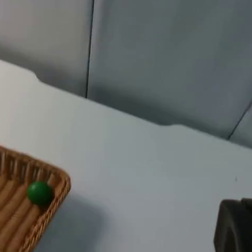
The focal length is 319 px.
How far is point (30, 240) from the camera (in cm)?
49.5
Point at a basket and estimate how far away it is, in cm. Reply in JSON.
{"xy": [9, 153], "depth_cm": 59.3}
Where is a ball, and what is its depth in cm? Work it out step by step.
Position in the image: (39, 193)
Opposite edges: (33, 204), (47, 184)
Size in the image = sqrt((47 - 33)^2 + (204 - 184)^2) = 24 px
Physical size ≈ 4.3 cm
Distance from the camera = focal length * physical size / size in the image = 319 * 4.3 / 24 = 57.2 cm
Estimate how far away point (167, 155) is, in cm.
74.5
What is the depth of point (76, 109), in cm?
79.4
